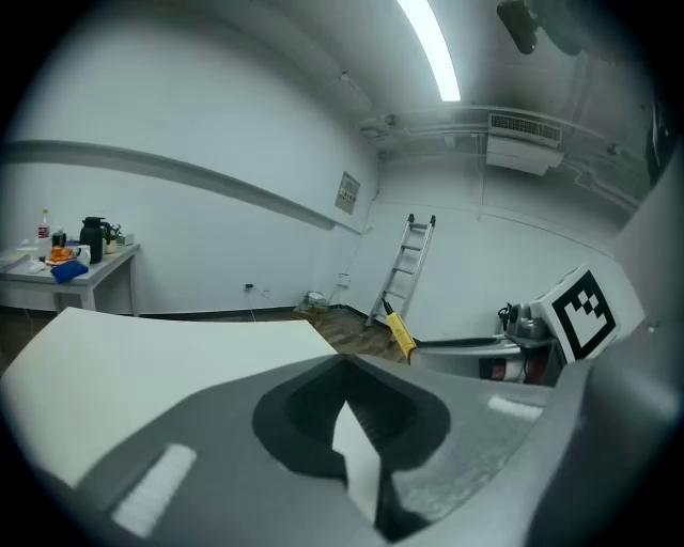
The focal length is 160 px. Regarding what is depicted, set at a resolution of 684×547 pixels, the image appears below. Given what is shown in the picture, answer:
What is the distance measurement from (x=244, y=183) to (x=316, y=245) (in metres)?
1.24

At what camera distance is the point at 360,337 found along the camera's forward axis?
2074 mm

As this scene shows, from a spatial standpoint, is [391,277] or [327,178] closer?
[327,178]

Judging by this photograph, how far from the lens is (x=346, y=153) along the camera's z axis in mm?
2034

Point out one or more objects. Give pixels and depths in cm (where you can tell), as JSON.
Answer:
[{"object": "ladder", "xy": [406, 267], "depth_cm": 229.4}, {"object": "table", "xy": [160, 353]}]

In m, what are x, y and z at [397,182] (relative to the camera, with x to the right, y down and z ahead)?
(0.907, -1.570, 2.475)

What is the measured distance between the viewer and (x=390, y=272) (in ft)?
7.58

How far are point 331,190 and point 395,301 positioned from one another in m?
1.85

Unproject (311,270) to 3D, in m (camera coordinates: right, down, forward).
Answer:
(-0.481, -0.041, 2.357)

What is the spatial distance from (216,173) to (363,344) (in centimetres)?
239.6

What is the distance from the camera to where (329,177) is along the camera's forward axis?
1.98m

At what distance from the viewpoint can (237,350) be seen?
0.35 meters

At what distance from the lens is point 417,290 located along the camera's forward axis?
220.1 centimetres

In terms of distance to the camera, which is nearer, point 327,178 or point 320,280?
point 327,178

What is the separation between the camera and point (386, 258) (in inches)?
98.99

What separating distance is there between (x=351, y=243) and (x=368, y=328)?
143.8 cm

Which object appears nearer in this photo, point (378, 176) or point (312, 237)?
point (312, 237)

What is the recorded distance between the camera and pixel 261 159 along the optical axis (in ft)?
4.25
